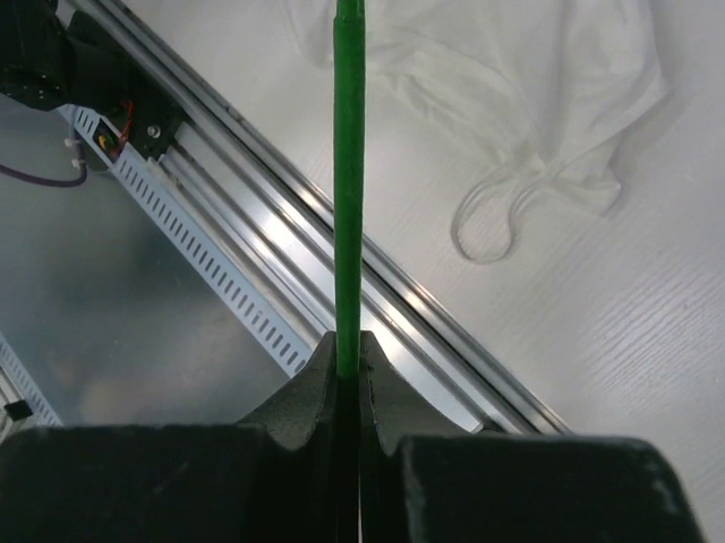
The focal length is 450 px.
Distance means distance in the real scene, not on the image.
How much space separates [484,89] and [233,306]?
304 millimetres

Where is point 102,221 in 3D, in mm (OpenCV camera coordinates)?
(-310, -65, 525)

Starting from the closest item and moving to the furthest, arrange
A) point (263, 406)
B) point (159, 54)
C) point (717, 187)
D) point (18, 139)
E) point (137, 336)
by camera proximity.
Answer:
point (263, 406) < point (717, 187) < point (159, 54) < point (137, 336) < point (18, 139)

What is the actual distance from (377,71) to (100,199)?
371mm

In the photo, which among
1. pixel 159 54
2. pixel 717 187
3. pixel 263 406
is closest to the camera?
pixel 263 406

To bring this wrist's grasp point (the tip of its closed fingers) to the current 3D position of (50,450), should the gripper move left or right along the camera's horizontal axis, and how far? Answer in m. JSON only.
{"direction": "left", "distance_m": 0.019}

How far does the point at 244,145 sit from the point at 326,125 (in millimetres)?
93

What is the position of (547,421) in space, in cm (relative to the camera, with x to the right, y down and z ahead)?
(14.0, 11.0, 33.3)

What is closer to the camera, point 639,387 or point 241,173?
point 639,387

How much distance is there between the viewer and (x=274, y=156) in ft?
1.35

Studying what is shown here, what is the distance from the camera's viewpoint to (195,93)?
44.5cm

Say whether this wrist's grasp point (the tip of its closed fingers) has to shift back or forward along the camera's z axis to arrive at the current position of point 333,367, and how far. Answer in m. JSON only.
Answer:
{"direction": "back", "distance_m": 0.044}

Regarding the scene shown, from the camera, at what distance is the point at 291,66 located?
39.4cm

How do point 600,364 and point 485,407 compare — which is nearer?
point 600,364

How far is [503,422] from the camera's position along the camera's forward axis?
1.136 feet

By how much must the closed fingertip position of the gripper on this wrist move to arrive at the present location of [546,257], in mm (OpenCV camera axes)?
(137, -33, 171)

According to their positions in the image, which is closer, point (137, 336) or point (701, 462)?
point (701, 462)

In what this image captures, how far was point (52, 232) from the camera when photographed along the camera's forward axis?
57.0 centimetres

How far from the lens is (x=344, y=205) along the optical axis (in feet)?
0.30

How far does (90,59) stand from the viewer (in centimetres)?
42.5

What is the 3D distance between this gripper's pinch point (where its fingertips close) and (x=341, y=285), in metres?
0.06

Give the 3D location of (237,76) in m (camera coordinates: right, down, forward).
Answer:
(-0.119, -0.190, 0.421)

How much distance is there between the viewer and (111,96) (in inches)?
18.00

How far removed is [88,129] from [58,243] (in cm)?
15.6

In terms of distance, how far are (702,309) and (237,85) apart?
41.9 cm

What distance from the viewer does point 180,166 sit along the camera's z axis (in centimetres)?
46.3

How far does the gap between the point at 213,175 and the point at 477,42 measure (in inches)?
10.92
